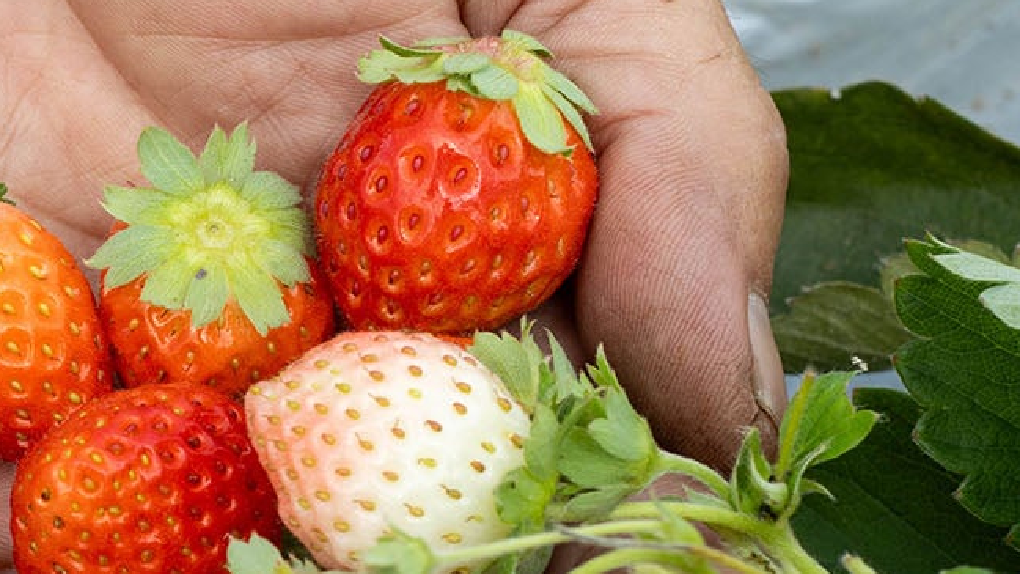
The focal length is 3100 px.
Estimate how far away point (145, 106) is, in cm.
38.2
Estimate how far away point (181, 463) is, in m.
0.323
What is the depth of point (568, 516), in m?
0.294
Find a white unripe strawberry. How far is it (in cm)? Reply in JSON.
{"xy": [387, 444], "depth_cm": 30.3}
